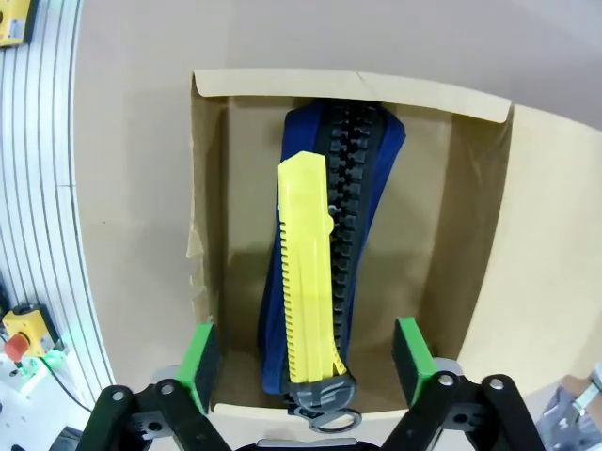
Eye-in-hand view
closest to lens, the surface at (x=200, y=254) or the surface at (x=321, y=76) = the surface at (x=321, y=76)
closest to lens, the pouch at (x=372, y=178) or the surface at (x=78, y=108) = the pouch at (x=372, y=178)
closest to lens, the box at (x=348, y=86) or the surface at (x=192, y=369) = the surface at (x=192, y=369)
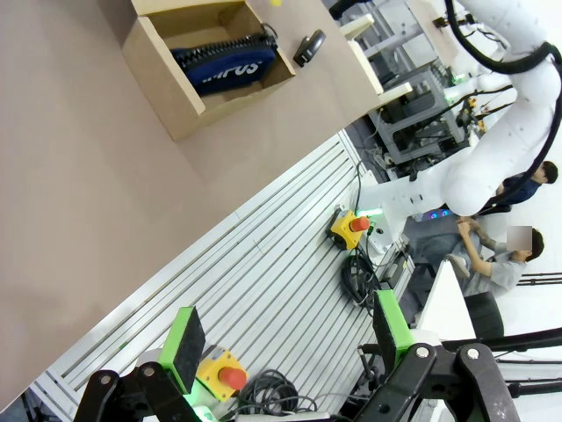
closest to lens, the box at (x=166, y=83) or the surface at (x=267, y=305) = the box at (x=166, y=83)
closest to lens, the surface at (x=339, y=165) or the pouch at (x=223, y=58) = the pouch at (x=223, y=58)
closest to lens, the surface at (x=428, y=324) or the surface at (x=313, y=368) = the surface at (x=313, y=368)
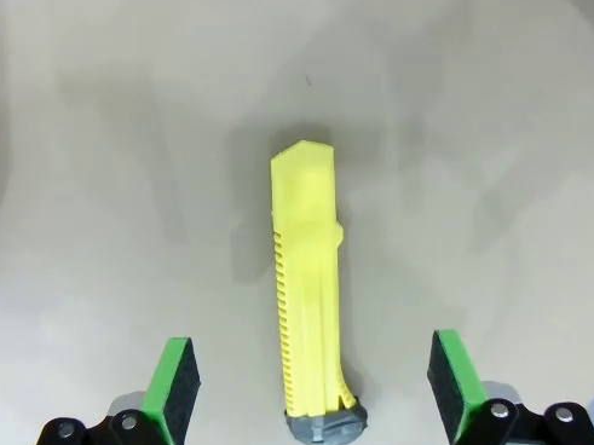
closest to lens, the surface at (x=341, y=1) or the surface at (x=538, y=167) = the surface at (x=341, y=1)
